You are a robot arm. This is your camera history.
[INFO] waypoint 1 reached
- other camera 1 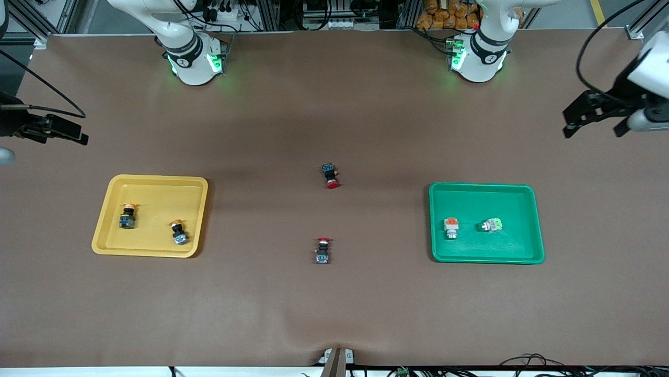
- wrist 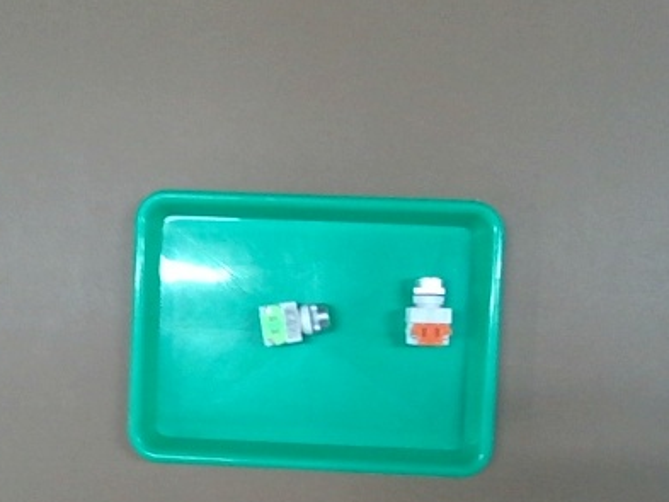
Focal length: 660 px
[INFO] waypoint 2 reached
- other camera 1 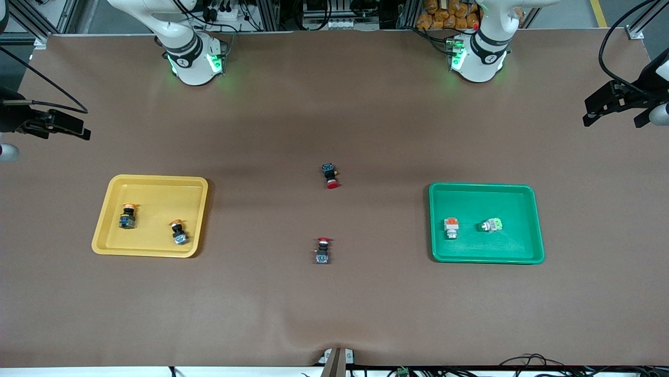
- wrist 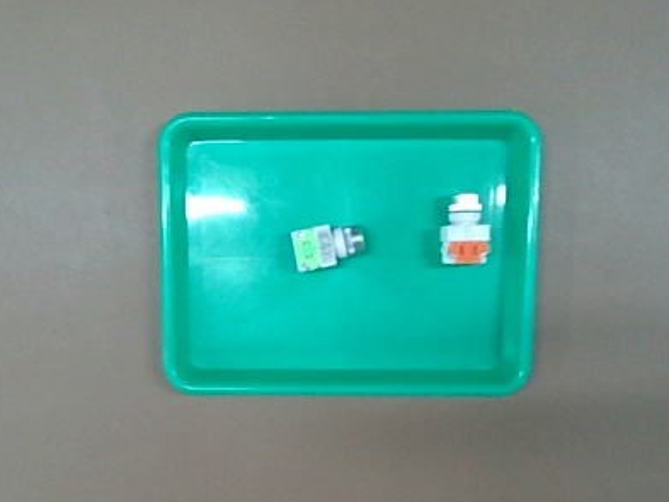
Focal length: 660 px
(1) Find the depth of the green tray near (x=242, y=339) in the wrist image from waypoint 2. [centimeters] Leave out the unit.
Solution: 63.1
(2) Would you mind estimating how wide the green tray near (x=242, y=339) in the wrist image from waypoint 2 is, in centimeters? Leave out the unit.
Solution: 33.8
